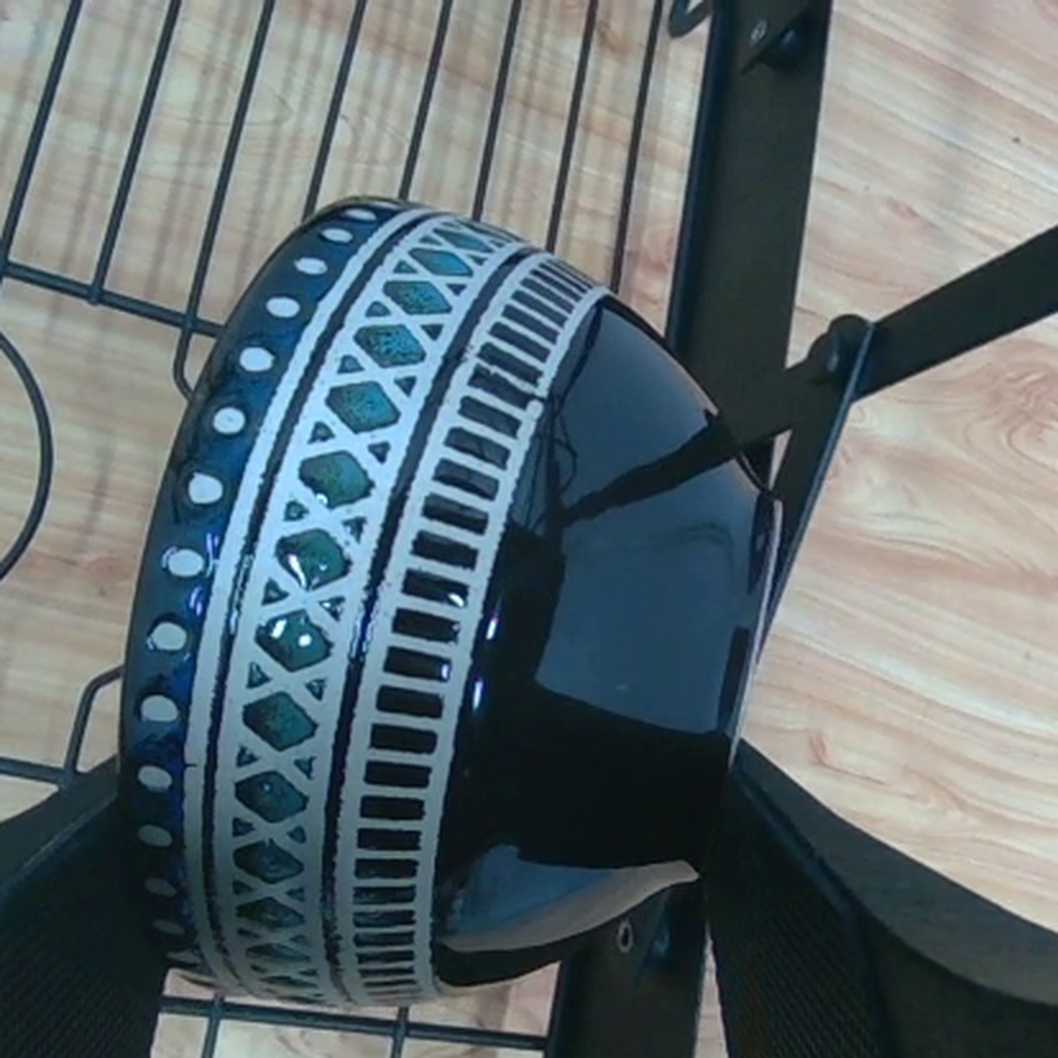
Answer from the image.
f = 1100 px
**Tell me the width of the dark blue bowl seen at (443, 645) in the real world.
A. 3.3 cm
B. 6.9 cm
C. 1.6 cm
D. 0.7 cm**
B. 6.9 cm

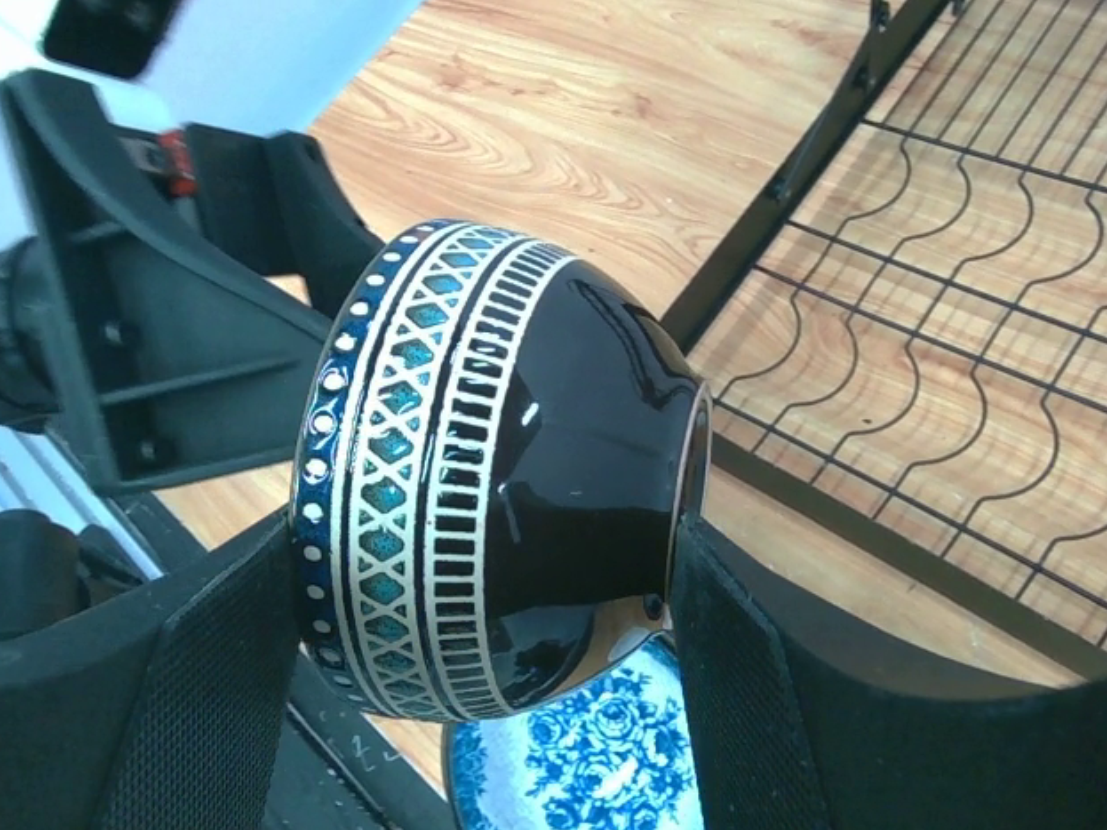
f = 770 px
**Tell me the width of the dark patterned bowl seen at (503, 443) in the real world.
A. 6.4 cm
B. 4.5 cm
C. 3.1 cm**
A. 6.4 cm

